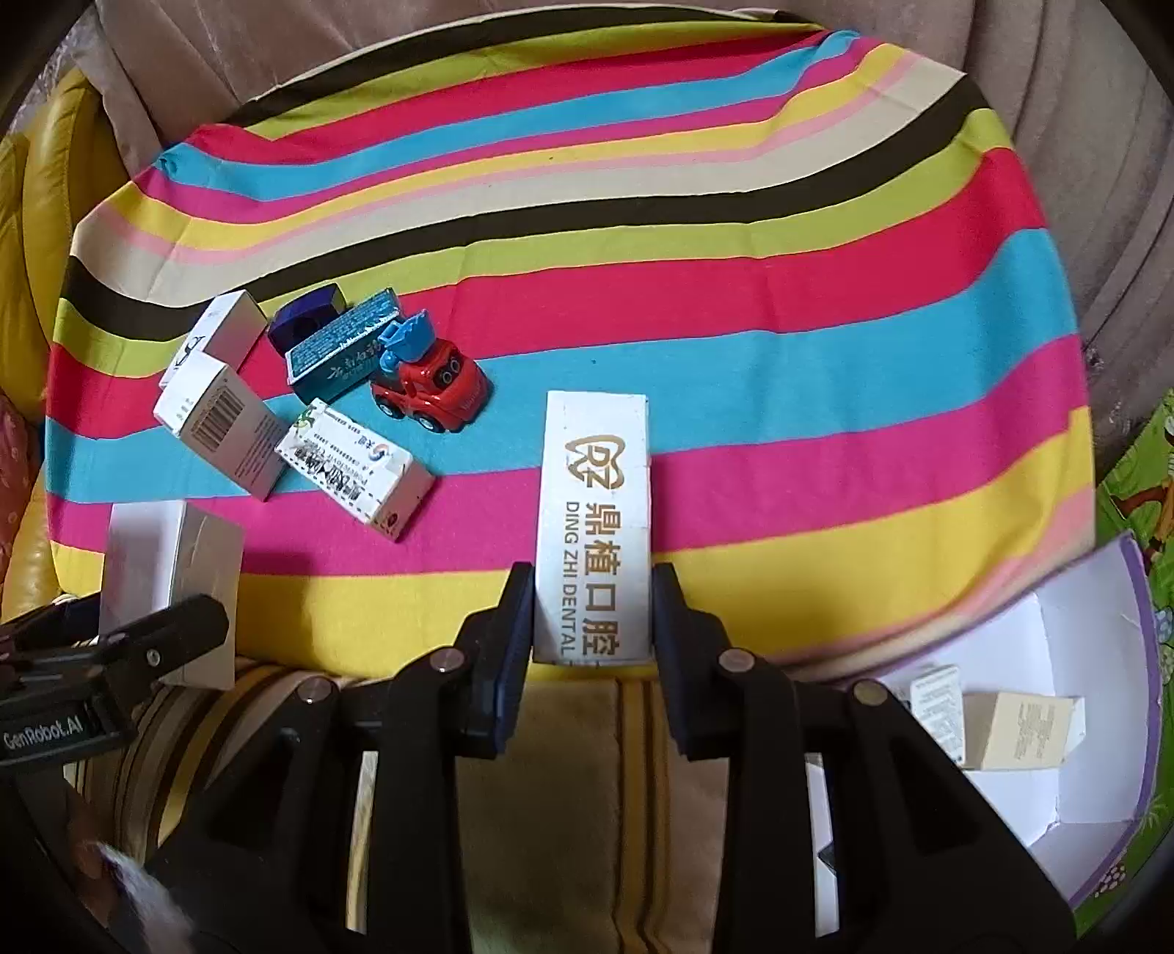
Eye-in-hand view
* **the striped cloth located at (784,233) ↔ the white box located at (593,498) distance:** 24.3 cm.
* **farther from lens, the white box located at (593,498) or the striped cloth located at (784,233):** The striped cloth.
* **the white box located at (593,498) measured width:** 2.9 cm.
